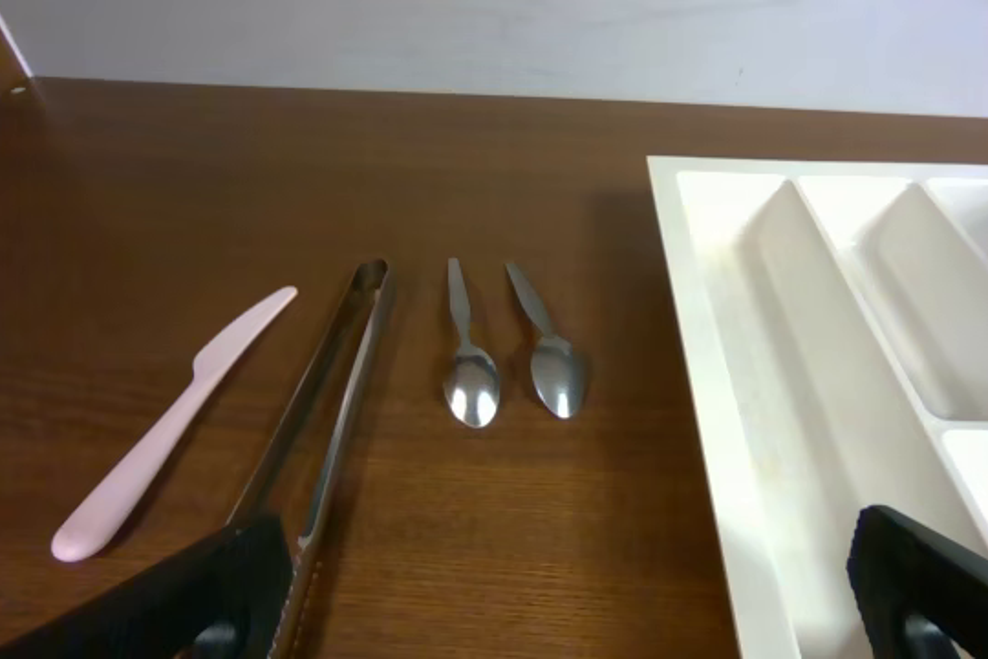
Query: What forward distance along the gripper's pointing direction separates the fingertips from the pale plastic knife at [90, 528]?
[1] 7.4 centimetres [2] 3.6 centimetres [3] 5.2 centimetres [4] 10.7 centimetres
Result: 4
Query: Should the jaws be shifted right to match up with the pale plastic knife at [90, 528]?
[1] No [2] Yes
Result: 1
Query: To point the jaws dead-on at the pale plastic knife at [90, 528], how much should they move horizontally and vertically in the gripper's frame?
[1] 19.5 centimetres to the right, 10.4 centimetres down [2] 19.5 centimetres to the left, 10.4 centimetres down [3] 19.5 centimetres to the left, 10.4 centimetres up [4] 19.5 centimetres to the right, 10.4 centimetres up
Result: 2
